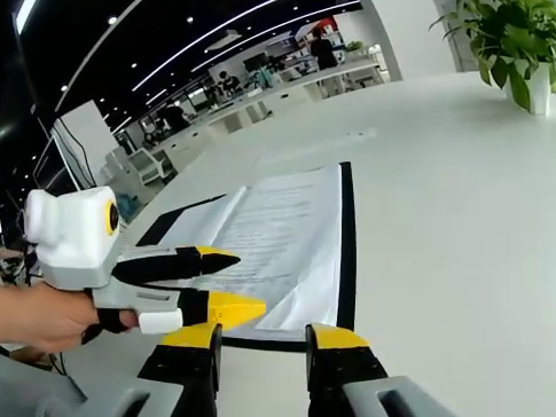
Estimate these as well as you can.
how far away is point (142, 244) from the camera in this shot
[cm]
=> The depth is 48.7cm.
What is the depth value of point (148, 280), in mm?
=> Its depth is about 194mm.
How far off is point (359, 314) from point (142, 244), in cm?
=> Straight line: 48.7cm.
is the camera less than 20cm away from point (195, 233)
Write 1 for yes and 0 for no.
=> 0
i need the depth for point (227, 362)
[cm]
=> 18.2cm.
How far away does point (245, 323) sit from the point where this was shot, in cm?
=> I'd say 19.8cm.
